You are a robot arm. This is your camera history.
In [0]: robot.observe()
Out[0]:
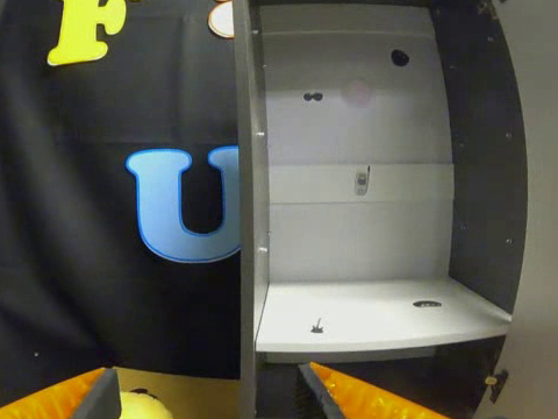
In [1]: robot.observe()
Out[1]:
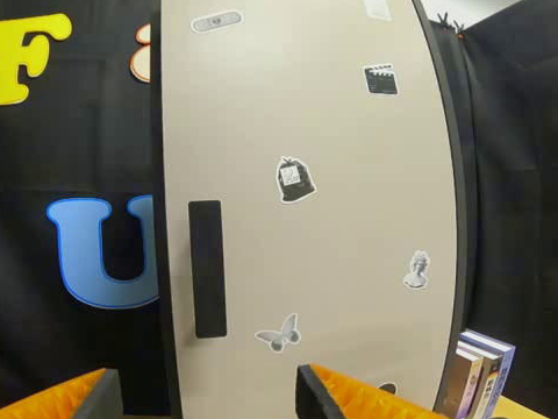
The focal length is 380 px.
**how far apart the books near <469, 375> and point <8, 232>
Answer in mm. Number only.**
1048

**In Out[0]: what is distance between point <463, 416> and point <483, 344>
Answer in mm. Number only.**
144

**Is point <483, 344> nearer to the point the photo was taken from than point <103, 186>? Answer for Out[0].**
yes

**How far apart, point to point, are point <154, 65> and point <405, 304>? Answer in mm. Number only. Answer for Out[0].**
815

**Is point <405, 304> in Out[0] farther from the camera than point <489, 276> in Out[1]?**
no

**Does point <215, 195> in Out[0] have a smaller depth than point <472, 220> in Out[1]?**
yes

